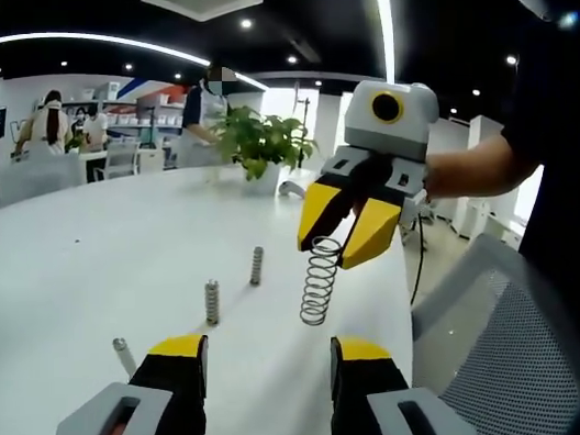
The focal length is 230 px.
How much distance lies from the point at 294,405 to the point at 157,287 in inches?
9.16

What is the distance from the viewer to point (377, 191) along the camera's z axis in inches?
5.41

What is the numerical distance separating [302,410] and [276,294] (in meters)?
0.17

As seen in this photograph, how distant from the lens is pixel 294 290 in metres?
0.33

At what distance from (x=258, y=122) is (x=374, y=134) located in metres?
0.72

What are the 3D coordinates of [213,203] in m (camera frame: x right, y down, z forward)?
(-0.229, -0.043, 0.673)

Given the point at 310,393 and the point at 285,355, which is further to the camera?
the point at 285,355

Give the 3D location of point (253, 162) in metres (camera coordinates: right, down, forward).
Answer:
(-0.128, -0.197, 0.798)

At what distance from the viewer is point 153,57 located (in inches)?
134.25

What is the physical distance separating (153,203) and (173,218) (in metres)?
0.15

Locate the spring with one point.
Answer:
(318,280)

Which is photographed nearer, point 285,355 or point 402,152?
point 402,152

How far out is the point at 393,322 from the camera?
0.900 feet

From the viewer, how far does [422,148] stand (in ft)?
0.55

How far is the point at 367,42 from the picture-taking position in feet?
9.48

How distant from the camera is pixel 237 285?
1.036 ft

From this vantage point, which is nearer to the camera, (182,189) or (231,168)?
(182,189)

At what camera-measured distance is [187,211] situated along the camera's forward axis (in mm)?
580

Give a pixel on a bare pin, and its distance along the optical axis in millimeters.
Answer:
(123, 350), 120 millimeters
